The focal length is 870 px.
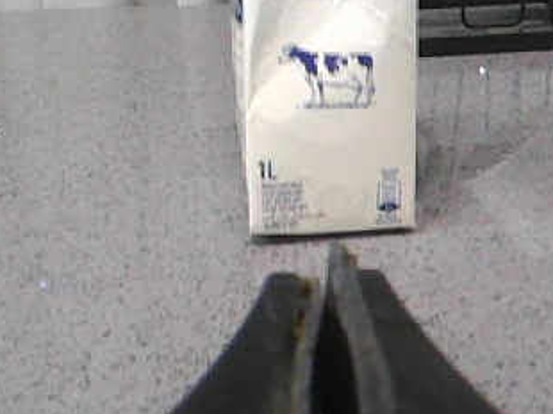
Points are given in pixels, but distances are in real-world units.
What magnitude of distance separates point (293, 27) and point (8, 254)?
0.163m

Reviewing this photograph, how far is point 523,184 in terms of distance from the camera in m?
0.421

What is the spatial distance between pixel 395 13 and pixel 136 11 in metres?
0.464

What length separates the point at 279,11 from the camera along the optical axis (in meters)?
0.336

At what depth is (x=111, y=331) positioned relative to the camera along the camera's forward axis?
1.107 feet

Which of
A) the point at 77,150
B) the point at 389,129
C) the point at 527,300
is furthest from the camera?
the point at 77,150

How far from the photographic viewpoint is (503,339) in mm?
315

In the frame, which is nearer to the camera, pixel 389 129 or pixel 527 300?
pixel 527 300

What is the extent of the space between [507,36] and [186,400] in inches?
22.01

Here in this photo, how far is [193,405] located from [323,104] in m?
0.277

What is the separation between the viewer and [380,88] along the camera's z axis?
35.0cm

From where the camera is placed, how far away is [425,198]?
0.415 metres

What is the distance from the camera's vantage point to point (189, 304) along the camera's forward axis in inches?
13.75

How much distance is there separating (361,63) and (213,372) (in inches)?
10.55

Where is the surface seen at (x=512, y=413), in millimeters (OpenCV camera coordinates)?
(75, 65, 281)

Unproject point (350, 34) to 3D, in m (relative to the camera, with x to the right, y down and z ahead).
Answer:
(0.029, -0.068, 0.340)

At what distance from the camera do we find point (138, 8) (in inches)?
30.42

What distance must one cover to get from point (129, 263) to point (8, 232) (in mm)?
69

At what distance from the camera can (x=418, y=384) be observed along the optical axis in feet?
0.284

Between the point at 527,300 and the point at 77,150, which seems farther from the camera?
the point at 77,150

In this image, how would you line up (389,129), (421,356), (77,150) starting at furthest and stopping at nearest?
(77,150)
(389,129)
(421,356)

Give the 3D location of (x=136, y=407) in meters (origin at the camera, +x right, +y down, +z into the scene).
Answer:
(-0.046, 0.065, 0.298)

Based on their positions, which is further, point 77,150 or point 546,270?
point 77,150
